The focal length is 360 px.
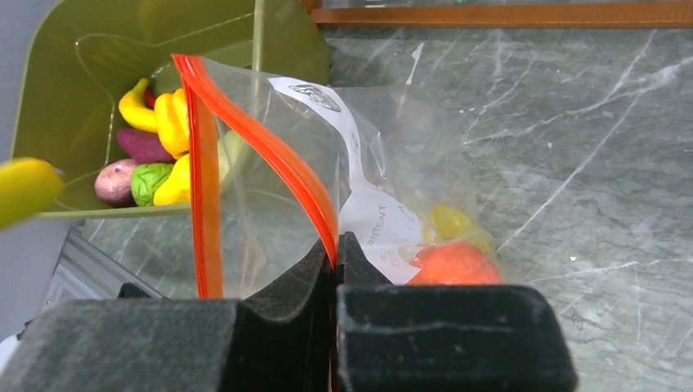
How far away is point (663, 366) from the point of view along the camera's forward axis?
0.28 meters

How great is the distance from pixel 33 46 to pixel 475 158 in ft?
1.84

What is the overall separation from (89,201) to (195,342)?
562 millimetres

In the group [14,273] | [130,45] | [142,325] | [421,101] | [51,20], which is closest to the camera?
[142,325]

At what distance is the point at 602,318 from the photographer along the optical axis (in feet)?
1.00

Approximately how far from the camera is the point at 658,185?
302mm

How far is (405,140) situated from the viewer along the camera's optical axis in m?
0.41

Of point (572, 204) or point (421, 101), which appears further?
point (421, 101)

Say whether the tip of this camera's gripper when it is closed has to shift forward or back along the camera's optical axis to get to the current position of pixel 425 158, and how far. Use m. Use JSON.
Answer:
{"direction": "forward", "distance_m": 0.245}

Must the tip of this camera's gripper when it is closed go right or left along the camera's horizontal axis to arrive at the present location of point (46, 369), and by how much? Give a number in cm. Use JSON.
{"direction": "left", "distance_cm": 2.0}

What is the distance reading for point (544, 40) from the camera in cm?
35.7

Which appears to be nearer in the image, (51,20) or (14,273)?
(51,20)

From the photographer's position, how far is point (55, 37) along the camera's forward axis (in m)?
0.46

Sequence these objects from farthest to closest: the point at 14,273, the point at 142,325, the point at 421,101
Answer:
the point at 14,273 > the point at 421,101 > the point at 142,325

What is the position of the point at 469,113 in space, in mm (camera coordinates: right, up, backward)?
(125, 87, -378)

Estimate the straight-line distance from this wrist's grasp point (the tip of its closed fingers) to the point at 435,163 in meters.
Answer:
0.26

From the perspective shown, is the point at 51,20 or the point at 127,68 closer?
the point at 51,20

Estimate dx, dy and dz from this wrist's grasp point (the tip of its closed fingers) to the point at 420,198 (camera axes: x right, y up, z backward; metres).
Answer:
(0.079, 0.014, -0.236)

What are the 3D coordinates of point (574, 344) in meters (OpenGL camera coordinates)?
(0.195, -0.132, -0.310)

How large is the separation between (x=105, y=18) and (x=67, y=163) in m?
0.20

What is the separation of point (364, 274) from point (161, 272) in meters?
0.54

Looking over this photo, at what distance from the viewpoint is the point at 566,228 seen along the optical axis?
32.5 cm

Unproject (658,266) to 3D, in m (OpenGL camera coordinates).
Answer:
(0.256, -0.061, -0.294)

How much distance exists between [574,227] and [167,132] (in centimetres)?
45.3

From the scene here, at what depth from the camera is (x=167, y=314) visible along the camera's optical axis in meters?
0.03

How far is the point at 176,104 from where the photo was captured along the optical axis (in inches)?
16.88

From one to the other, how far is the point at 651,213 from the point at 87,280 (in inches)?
30.90
